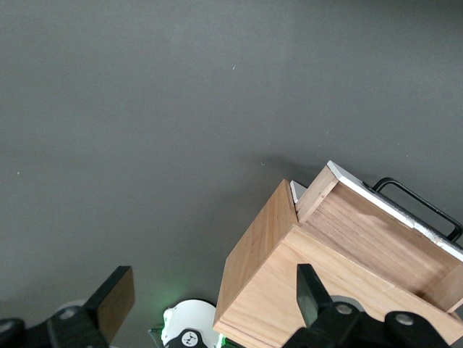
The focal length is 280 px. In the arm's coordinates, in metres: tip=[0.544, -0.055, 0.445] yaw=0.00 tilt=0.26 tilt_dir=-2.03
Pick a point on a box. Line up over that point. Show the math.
Box: at (289, 290)
Spot straight below the gripper: (253, 138)
Error right in the picture ~ 0.069 m
Error up in the picture ~ -0.208 m
Picture right, in the arm's axes = (cos(yaw), sin(yaw)) = (cos(0.00), sin(0.00)) = (1.000, 0.000)
Picture up, in the arm's axes = (-sin(yaw), cos(yaw)) = (0.000, 1.000)
Move = error right * picture right + error up * picture up = 0.069 * (1.000, 0.000) + (-0.208) * (0.000, 1.000) = (0.069, -0.208) m
Goal = tip + move = (0.544, -0.055) + (0.069, -0.208) = (0.613, -0.263) m
Length of the move = sqrt(0.069**2 + (-0.208)**2) = 0.219 m
Lined up before moving (within 0.02 m)? 0.219 >= 0.02, so no
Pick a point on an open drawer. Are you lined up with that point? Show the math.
Open drawer: at (383, 243)
Spot straight below the gripper: (253, 138)
Error right in the picture ~ 0.237 m
Error up in the picture ~ -0.162 m
Picture right, in the arm's axes = (cos(yaw), sin(yaw)) = (cos(0.00), sin(0.00)) = (1.000, 0.000)
Picture up, in the arm's axes = (-sin(yaw), cos(yaw)) = (0.000, 1.000)
Move = error right * picture right + error up * picture up = 0.237 * (1.000, 0.000) + (-0.162) * (0.000, 1.000) = (0.237, -0.162) m
Goal = tip + move = (0.544, -0.055) + (0.237, -0.162) = (0.781, -0.217) m
Length of the move = sqrt(0.237**2 + (-0.162)**2) = 0.287 m
Lined up (within 0.02 m)? 0.287 >= 0.02, so no
